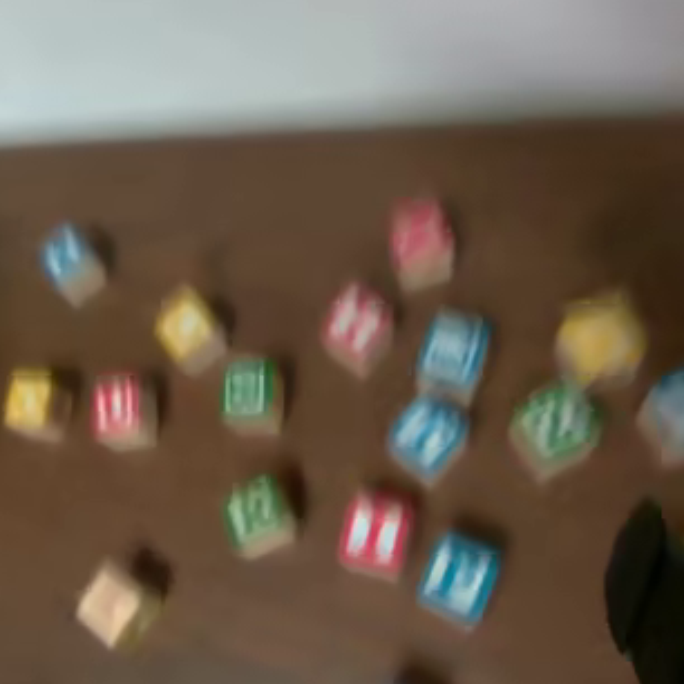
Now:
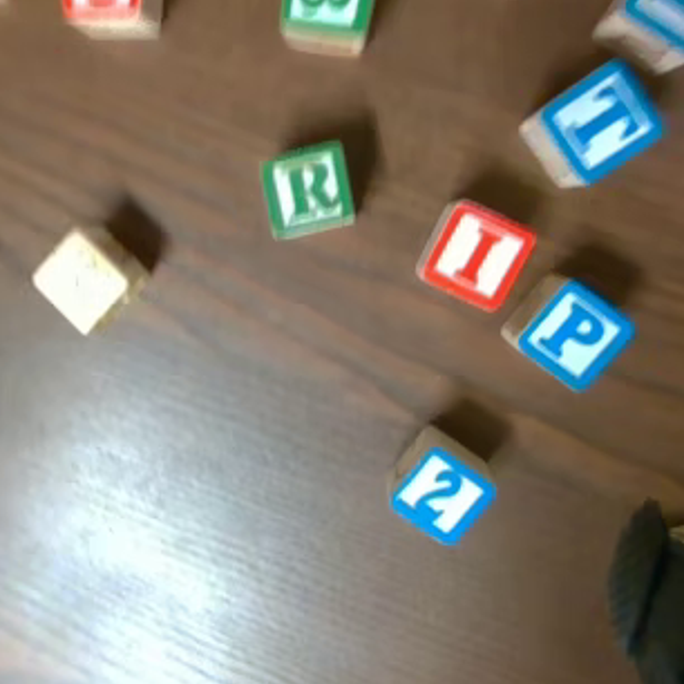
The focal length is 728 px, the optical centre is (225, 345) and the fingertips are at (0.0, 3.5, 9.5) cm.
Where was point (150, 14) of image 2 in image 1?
[149, 431]
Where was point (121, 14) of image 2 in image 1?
[128, 431]
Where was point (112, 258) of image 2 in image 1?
[129, 586]
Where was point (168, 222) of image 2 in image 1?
[170, 562]
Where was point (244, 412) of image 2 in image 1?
out of view
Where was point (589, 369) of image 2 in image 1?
[473, 608]
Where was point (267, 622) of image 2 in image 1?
out of view
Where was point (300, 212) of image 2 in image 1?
[249, 532]
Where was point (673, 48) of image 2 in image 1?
[457, 389]
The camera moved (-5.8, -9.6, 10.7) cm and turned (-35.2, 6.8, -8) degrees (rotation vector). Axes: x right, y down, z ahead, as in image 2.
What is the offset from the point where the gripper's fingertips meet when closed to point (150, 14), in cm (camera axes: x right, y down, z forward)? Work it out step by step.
Match in image 1: (149, 431)
Lens distortion: small
Without the rotation = (149, 431) rotated by (35.2, -6.8, 8) degrees = (63, -74)
Shift in y = -74 - 14 = -88 px
Pixels from centre = -74 - 345 = -419 px
Depth = (focal length × move down - pixels from centre × move ahead) / shift = (728 × (-9.6) - (-419) × 10.7) / (-88) = (-6988.8 - (-4483.3)) / (-88) = -2505.5 / (-88) = 28.5 cm
Right of the camera = (x - centre x) × depth / focal length = (150 - 225) × 28.5 / 728 = -2.9 cm
Down from the camera = (y - centre y) × depth / focal length = (14 - 345) × 28.5 / 728 = -13.0 cm
From the fingertips = (right, down, depth) - fingertips = (-2.9, -13.0, 28.5) - (0.0, 3.5, 9.5) = (-2.9, -16.5, 19.0) cm
Would the fingertips close on that exact spot? no
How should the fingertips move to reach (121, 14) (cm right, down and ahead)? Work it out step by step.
Match in image 1: (128, 431)
Lens distortion: small
Without the rotation = (128, 431) rotated by (35.2, -6.8, 8) degrees = (38, -78)
Shift in y = -78 - 14 = -92 px
Pixels from centre = -78 - 345 = -423 px
Depth = (focal length × move down - pixels from centre × move ahead) / shift = (728 × (-9.6) - (-423) × 10.7) / (-92) = (-6988.8 - (-4526.1)) / (-92) = -2462.7 / (-92) = 26.8 cm
Right of the camera = (x - centre x) × depth / focal length = (121 - 225) × 26.8 / 728 = -3.8 cm
Down from the camera = (y - centre y) × depth / focal length = (14 - 345) × 26.8 / 728 = -12.2 cm
From the fingertips = (right, down, depth) - fingertips = (-3.8, -12.2, 26.8) - (0.0, 3.5, 9.5) = (-3.8, -15.7, 17.3) cm
Would the fingertips close on that exact spot? no
